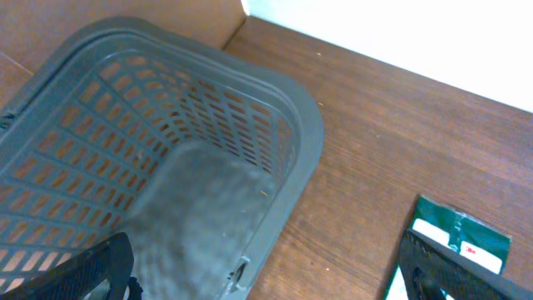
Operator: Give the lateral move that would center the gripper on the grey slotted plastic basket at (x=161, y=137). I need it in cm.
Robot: Probably 18.7 centimetres left.
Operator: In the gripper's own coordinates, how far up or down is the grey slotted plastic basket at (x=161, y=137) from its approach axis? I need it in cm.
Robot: It's 11.7 centimetres down.
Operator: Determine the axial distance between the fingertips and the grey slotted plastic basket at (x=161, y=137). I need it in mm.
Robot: It's 369 millimetres.
